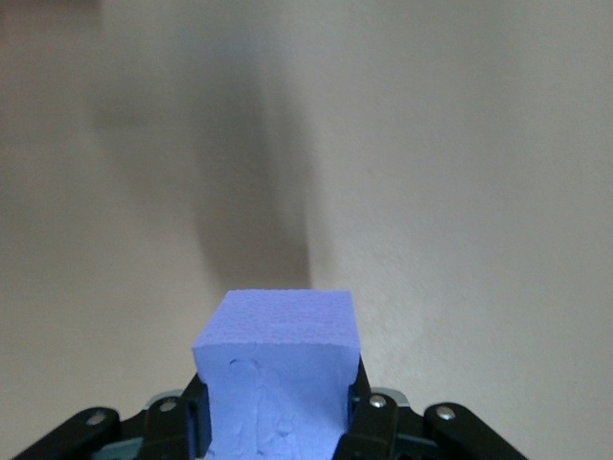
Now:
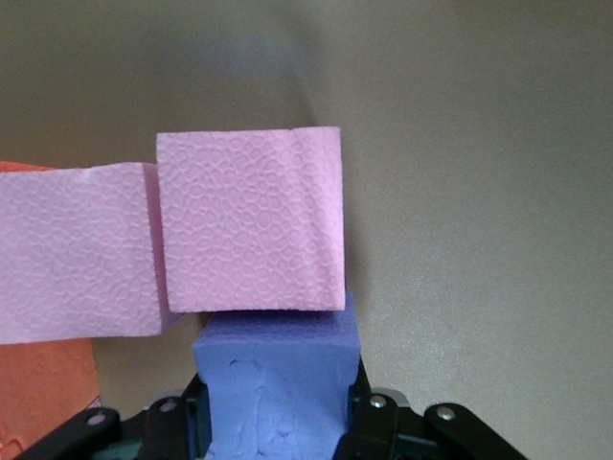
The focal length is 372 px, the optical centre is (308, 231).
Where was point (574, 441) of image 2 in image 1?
[290, 90]
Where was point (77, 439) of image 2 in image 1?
on the gripper
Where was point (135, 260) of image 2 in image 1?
out of view
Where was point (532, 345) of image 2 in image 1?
[255, 14]
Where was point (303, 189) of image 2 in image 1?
out of view
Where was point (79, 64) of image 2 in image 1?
out of view
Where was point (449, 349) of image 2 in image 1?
[194, 18]
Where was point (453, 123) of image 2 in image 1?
out of view
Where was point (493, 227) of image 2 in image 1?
out of view
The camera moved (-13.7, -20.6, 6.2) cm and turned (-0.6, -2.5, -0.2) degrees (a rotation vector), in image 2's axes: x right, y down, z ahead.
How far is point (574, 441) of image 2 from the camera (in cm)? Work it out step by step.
Same point in image 1: (290, 90)
Lens distortion: small
Corrected for the turn = (290, 90) rotated by (0.6, 2.5, 0.2) degrees = (307, 86)
Disparity in y = 86 - 441 = -355 px
Pixels from centre = 86 - 231 = -145 px
Depth = (focal length × move down - pixels from centre × move ahead) / disparity = (372 × (-20.6) - (-145) × 6.2) / (-355) = (-7663.2 - (-899)) / (-355) = -6764.2 / (-355) = 19.1 cm
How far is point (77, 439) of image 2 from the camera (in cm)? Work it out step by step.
Same point in image 1: it moves with the camera, so can't triangulate
Depth ≈ 9.7 cm
